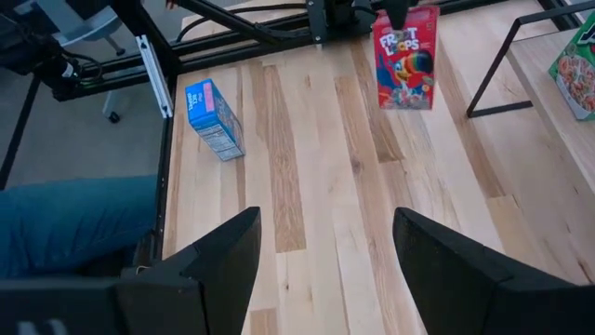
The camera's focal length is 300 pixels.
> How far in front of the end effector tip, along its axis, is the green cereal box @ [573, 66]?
22.0 centimetres
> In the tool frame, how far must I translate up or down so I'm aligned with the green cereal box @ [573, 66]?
up by 4.8 centimetres
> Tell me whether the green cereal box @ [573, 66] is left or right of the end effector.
right
